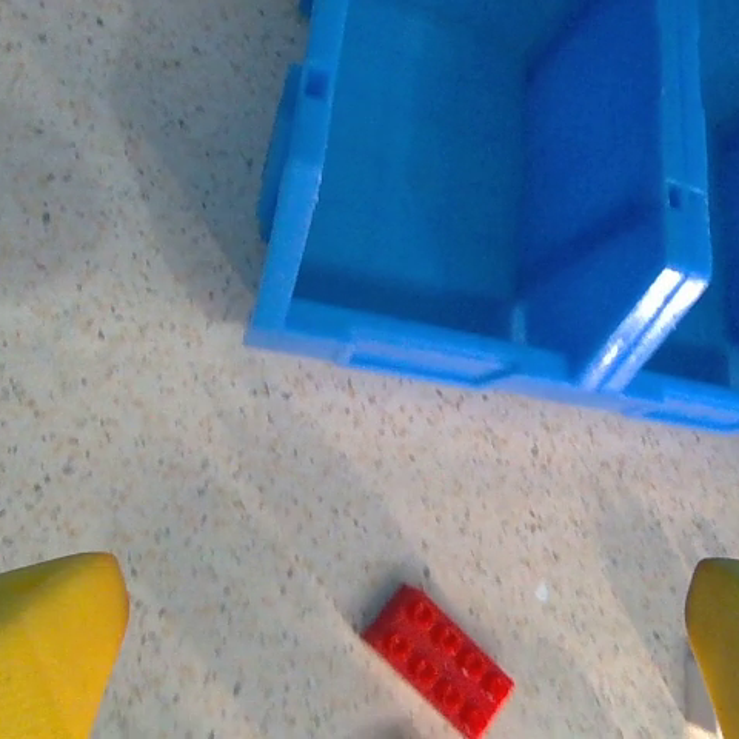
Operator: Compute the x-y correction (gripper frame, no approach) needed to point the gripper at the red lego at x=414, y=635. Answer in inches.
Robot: right: 0.2 in, down: 5.6 in
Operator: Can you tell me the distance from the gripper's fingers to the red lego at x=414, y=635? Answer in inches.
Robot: 7.0 in
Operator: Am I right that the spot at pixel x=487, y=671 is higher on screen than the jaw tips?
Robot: no
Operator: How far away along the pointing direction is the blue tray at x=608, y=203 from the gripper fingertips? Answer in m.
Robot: 0.207 m
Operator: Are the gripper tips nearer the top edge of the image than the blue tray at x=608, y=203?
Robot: no
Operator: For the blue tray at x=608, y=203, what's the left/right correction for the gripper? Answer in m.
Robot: right: 0.091 m
